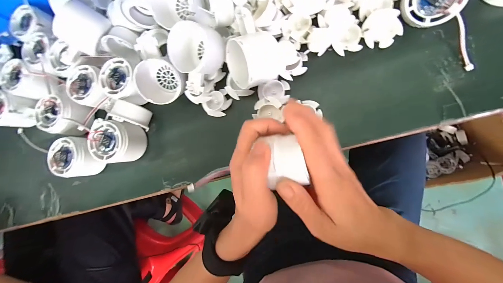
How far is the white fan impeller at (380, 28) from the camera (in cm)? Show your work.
Edges: (361, 28), (403, 28)
Actual size ≈ 4.9 cm
Size in pixels = 403 - 361 = 42 px
Focal length ≈ 210 px
Distance from the camera = focal length · actual size / size in pixels = 210 · 4.9 / 42 = 24.5 cm
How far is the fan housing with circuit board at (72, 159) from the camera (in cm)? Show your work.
Edges: (47, 163), (105, 163)
Actual size ≈ 9.0 cm
Size in pixels = 105 - 47 = 58 px
Distance from the camera = focal length · actual size / size in pixels = 210 · 9.0 / 58 = 32.6 cm
